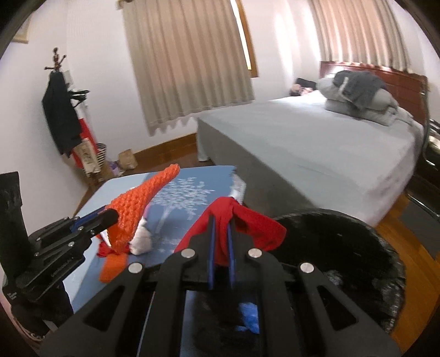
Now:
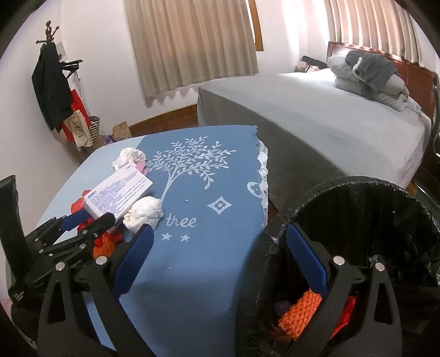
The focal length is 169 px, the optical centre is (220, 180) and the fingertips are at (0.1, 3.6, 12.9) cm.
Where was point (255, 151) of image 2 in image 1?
[229, 190]
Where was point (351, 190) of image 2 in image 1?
[291, 220]
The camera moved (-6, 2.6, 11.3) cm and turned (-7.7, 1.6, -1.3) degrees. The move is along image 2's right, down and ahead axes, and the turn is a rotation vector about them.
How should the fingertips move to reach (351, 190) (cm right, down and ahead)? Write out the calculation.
Match in image 1: (291, 220)
Lens distortion: too large to triangulate
Estimated depth ≈ 19.1 cm
Right of the camera ≈ 18.9 cm
Down from the camera ≈ 1.5 cm
From the fingertips = (right, down, depth) − fingertips = (18.9, 1.5, 19.1) − (0.1, 3.6, 12.9) = (18.8, -2.1, 6.2) cm
Between the fingers? no
